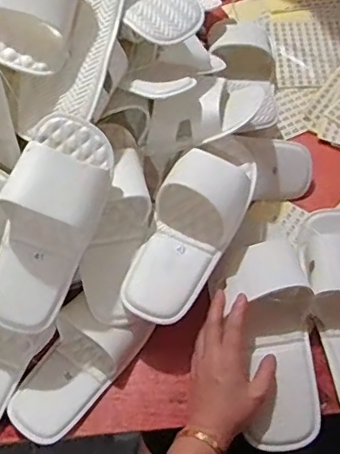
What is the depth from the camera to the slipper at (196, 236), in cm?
61.3
